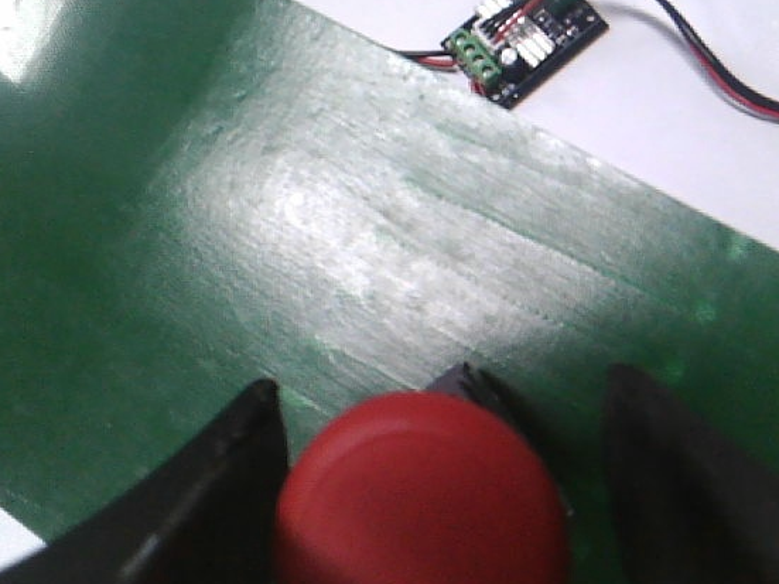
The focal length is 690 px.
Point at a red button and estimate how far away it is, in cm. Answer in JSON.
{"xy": [417, 494], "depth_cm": 8.0}
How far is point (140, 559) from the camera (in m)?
0.070
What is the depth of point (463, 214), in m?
0.169
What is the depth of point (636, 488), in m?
0.108
